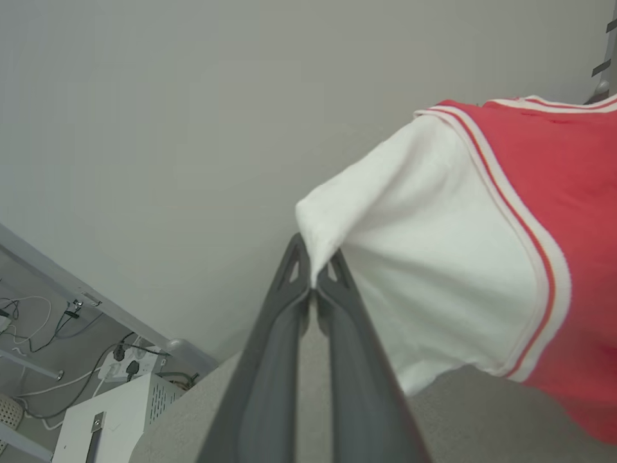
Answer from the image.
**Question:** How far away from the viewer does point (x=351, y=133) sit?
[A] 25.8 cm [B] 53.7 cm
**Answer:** [B] 53.7 cm

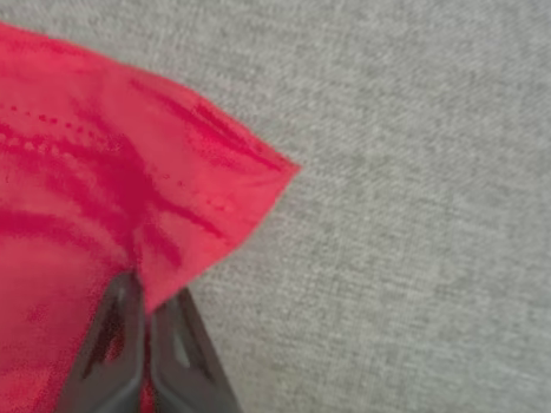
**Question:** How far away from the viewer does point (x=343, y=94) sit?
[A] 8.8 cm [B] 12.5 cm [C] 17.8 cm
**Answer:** [B] 12.5 cm

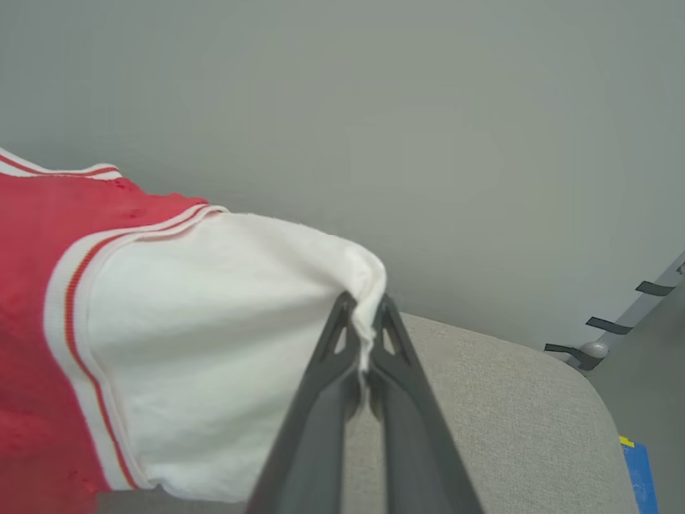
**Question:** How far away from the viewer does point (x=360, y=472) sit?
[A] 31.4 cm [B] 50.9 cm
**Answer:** [A] 31.4 cm

